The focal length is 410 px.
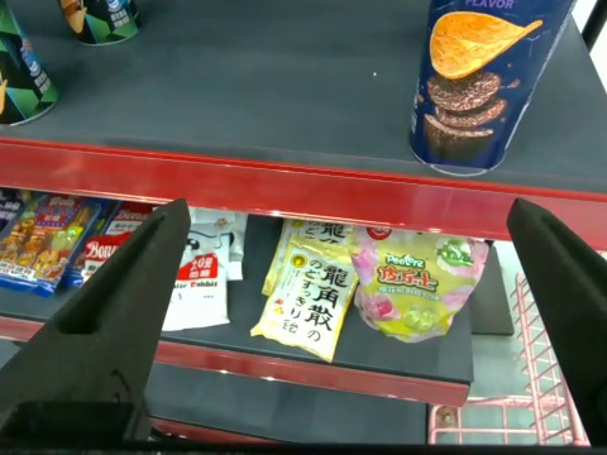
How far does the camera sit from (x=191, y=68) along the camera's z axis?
0.352m

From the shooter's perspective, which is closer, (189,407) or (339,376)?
(339,376)

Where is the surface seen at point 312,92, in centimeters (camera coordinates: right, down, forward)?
(0.8, -10.4, 31.9)

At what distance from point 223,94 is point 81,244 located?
1.775 feet

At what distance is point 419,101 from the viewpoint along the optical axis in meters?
0.239

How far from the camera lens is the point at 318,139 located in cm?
28.0

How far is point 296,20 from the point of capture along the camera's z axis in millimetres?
404

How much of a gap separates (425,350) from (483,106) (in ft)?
1.505

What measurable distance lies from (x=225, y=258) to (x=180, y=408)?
0.971 feet

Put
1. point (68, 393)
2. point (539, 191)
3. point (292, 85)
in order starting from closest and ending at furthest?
1. point (68, 393)
2. point (539, 191)
3. point (292, 85)

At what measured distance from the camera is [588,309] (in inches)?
3.32

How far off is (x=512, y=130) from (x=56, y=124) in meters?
0.312

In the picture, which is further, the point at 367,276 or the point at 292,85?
the point at 367,276

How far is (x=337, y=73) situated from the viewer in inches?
13.30

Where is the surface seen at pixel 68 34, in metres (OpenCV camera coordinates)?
(-0.231, -0.191, 0.411)

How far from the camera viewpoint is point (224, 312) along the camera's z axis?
638 mm

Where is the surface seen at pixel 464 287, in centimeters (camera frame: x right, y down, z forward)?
(21.0, 7.8, 53.1)

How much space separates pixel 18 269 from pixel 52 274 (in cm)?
6.7

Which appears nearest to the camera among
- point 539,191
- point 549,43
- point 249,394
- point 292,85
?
point 549,43

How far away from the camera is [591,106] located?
0.952 feet

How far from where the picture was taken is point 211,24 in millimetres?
406

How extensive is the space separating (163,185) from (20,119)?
0.123m

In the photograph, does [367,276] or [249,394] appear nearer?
[367,276]
